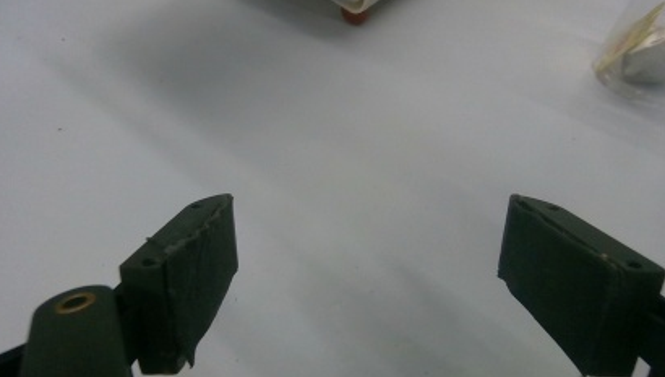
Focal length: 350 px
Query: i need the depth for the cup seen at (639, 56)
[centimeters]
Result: 17.0 cm
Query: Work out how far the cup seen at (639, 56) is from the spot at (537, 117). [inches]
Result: 2.2 in
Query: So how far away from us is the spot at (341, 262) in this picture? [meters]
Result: 0.135 m
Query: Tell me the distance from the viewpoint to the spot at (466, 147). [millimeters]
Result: 166 mm
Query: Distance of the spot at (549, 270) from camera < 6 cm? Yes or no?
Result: no
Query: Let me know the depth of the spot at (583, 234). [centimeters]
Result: 7.2 cm
